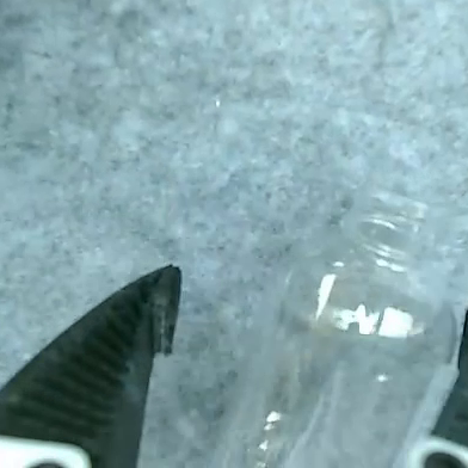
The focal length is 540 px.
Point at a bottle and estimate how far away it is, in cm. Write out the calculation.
Pixel: (350, 353)
Edge pixels: (271, 317), (433, 379)
Apparent span = sqrt((433 - 271)^2 + (379 - 317)^2) = 173 px
Actual span: about 4.5 cm
Distance from the camera = focal length * actual span / apparent span = 540 * 4.5 / 173 = 14.0 cm
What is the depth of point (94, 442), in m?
0.08
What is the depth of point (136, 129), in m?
0.12
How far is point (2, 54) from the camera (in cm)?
11.7
